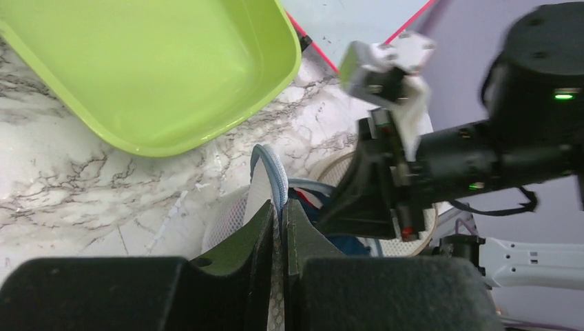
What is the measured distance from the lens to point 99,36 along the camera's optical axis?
314 mm

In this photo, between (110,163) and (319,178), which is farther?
(319,178)

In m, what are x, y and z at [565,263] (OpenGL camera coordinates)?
(0.343, -0.119, -0.374)

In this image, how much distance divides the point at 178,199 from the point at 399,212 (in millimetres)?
237

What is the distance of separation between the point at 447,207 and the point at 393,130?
0.591 meters

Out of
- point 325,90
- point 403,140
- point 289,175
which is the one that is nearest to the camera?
point 403,140

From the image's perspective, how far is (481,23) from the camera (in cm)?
66.5

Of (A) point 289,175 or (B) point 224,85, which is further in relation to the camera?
(A) point 289,175

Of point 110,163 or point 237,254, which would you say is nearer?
point 237,254

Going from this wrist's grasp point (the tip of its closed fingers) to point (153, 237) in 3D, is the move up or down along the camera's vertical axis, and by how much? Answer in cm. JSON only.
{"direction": "down", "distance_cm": 5.3}

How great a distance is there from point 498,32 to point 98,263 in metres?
0.829

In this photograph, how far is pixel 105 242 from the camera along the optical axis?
286mm

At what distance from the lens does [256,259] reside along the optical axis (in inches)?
2.98

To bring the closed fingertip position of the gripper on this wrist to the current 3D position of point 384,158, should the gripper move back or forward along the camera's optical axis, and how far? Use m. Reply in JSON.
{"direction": "forward", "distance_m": 0.061}

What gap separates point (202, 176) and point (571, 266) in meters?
0.472

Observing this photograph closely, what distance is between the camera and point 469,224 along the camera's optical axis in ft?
2.473

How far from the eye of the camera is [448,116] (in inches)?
29.49

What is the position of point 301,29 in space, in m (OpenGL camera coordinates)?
(0.011, 0.219, -0.467)

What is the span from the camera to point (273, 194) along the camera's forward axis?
0.460 ft

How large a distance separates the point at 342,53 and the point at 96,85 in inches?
13.69

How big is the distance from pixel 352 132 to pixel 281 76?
212mm

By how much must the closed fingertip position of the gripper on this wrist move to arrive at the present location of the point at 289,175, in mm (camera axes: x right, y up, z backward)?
(-1, 9, -290)

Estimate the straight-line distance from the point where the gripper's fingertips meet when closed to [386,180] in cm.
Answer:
10.1

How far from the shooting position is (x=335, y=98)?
21.16 inches

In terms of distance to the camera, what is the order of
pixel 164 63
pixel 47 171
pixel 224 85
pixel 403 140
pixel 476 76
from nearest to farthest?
pixel 403 140
pixel 47 171
pixel 164 63
pixel 224 85
pixel 476 76

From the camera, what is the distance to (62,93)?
0.221m

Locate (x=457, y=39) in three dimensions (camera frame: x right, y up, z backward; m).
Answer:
(0.389, 0.309, -0.705)
